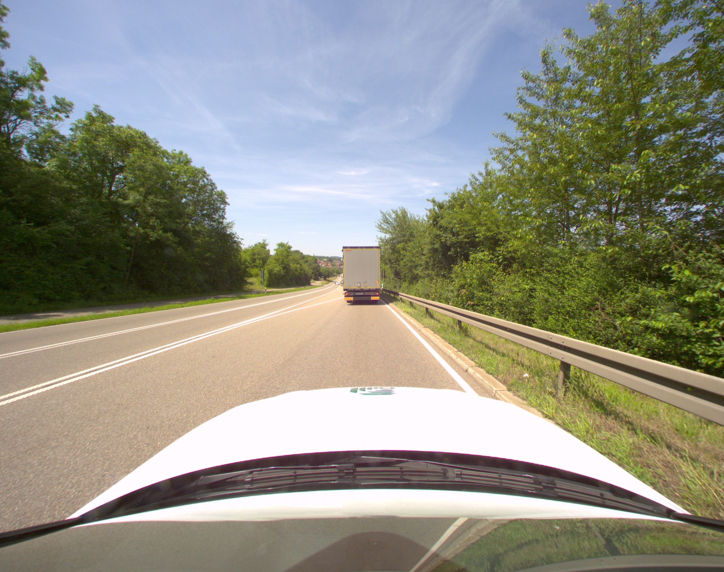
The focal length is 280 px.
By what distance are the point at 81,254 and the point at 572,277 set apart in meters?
29.0

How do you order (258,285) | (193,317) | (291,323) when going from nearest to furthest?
(291,323), (193,317), (258,285)

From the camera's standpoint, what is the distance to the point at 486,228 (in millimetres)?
11226

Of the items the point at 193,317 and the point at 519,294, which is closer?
the point at 519,294

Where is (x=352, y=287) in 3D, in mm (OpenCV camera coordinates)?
(-639, 106, 18600)

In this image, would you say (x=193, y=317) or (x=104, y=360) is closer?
(x=104, y=360)

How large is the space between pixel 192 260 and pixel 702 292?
39.8 metres

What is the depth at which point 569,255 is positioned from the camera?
262 inches

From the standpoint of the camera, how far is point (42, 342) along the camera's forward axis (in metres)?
7.72

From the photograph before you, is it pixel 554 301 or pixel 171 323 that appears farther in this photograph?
pixel 171 323

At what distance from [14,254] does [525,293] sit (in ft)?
88.1

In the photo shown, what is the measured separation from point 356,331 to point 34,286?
2124 centimetres

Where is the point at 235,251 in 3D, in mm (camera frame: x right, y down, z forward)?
(-18982, -5197, 42140)

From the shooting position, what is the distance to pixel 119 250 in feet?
74.8

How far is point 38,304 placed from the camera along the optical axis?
669 inches

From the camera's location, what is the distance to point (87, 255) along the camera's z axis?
20.9 meters

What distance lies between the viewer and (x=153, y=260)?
2700 cm

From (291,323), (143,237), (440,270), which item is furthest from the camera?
(143,237)

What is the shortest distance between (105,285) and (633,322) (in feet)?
97.9

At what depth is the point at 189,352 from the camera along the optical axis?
6273 millimetres

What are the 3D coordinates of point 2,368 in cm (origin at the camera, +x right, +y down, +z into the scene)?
(-663, 149, 530)

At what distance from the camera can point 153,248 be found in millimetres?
26711

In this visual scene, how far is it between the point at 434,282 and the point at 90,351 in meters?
15.9
